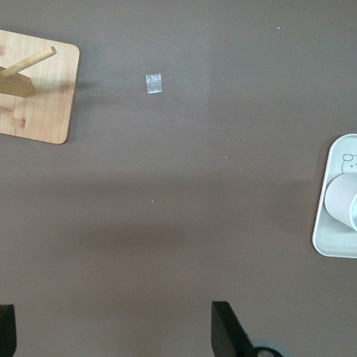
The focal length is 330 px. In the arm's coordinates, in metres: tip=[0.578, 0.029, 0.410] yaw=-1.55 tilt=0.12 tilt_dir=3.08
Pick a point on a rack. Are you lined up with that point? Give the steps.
Rack: at (27, 86)
Going straight down, the gripper lands at: (133, 170)
Offset right in the image ~ -0.156 m
Offset up in the image ~ 0.138 m
Image right, in the arm's axes = (cos(yaw), sin(yaw)) = (cos(-1.55), sin(-1.55)) = (0.021, -1.000)
Image up, in the arm's axes = (-sin(yaw), cos(yaw)) = (1.000, 0.021)
Move = offset right * image right + offset up * image up = -0.156 * (0.021, -1.000) + 0.138 * (1.000, 0.021) = (0.135, 0.159) m
New position = tip + move = (0.578, 0.029) + (0.135, 0.159) = (0.713, 0.188) m
Distance to move = sqrt(0.135**2 + 0.159**2) = 0.209 m
Lined up (within 0.02 m)? 0.209 >= 0.02, so no
